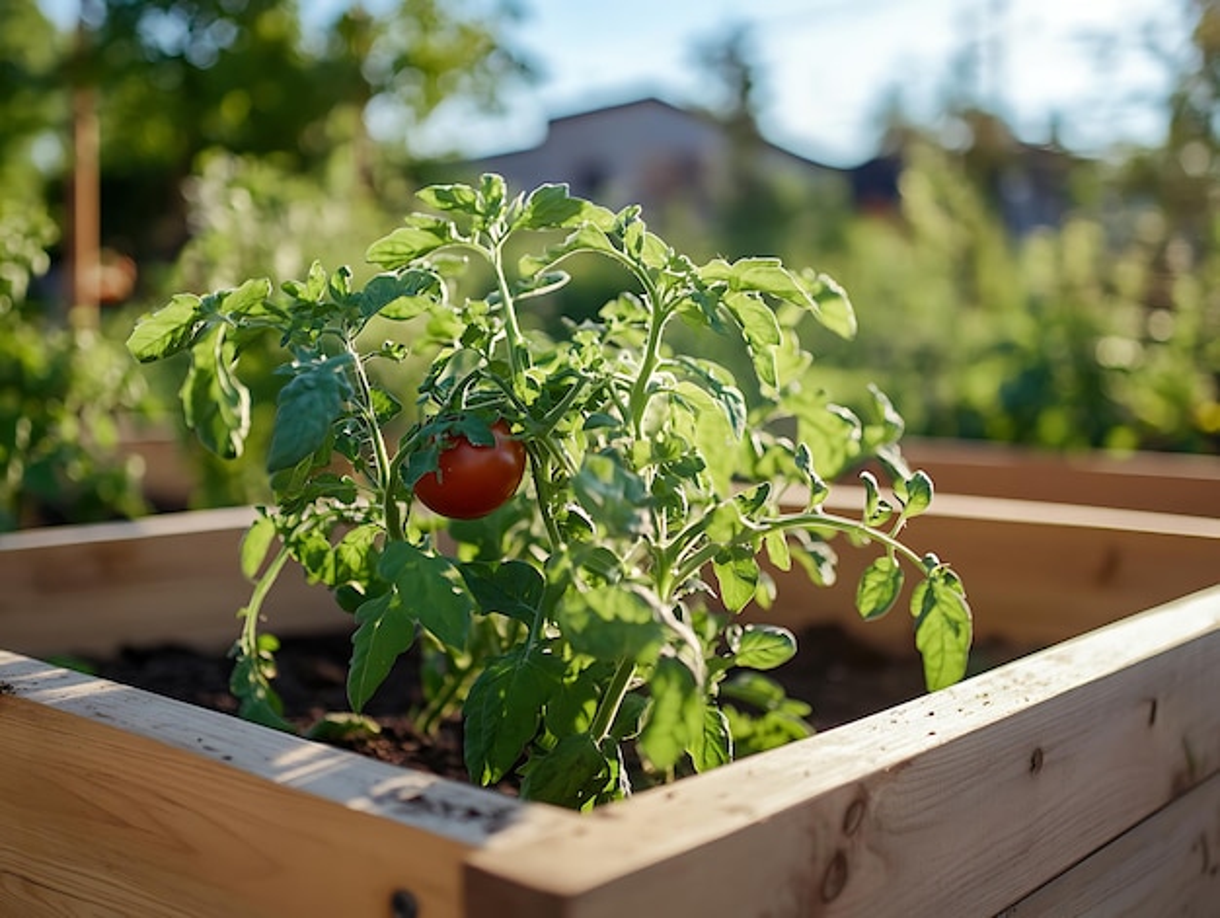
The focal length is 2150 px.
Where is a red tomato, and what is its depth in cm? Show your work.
Location: (474, 476)
Edge pixels: (425, 505), (523, 447)
Size in the image = √((523 − 425)² + (505 − 447)²) = 114 px
True size ≈ 6.8 cm
Distance = focal length × true size / size in the image = 2150 × 6.8 / 114 = 128.2 cm
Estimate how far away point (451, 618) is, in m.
1.210
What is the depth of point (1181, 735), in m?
1.437
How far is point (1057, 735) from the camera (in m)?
1.285
